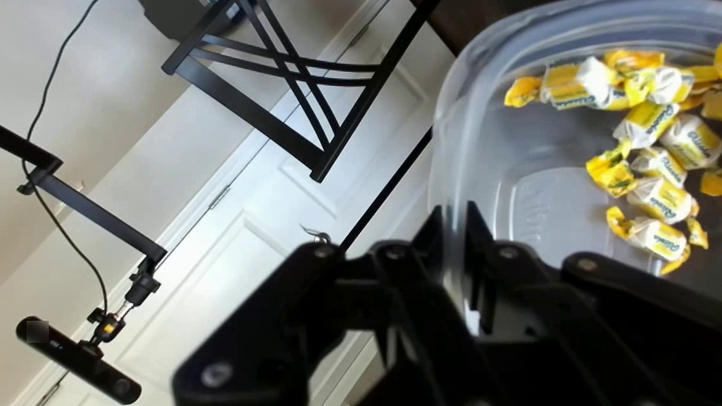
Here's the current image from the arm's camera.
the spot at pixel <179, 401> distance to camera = 80 mm
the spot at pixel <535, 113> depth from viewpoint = 202 mm
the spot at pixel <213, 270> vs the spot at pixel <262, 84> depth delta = 285 mm
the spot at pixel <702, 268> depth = 205 mm
